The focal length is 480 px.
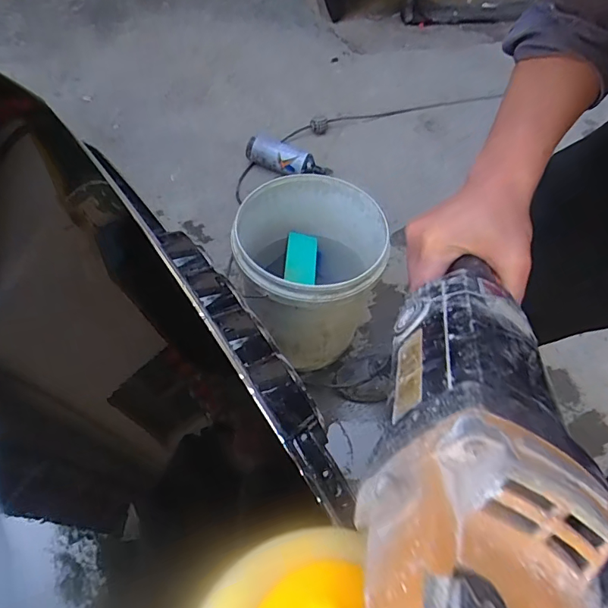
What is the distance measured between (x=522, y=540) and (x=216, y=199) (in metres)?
1.547

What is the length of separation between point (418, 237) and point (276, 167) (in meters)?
1.393

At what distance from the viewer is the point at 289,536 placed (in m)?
0.249

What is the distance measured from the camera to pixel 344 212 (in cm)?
113.6

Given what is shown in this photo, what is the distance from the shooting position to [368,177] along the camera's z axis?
5.922 ft

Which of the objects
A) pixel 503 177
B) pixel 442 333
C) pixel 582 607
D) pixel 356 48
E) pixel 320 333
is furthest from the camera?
pixel 356 48

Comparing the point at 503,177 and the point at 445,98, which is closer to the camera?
the point at 503,177

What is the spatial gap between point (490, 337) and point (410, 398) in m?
0.056

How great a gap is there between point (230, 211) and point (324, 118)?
68.6cm

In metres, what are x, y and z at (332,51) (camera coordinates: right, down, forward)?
(0.151, -1.343, 2.527)

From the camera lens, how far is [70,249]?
4.088 ft

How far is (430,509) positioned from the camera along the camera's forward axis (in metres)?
0.172

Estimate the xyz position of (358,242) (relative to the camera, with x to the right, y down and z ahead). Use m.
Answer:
(0.132, -0.149, 1.144)

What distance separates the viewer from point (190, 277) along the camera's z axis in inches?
19.34

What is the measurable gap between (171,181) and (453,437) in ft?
5.368

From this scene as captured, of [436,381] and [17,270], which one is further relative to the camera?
[17,270]

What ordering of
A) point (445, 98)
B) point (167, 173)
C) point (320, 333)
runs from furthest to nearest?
1. point (445, 98)
2. point (167, 173)
3. point (320, 333)

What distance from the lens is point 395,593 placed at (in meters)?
0.158

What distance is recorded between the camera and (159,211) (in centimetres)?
152.2

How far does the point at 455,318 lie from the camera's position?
269mm

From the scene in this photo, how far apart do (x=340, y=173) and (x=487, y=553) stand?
1.713 metres

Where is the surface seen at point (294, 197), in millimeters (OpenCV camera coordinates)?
(-22, -249, 1113)

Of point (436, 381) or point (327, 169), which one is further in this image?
point (327, 169)
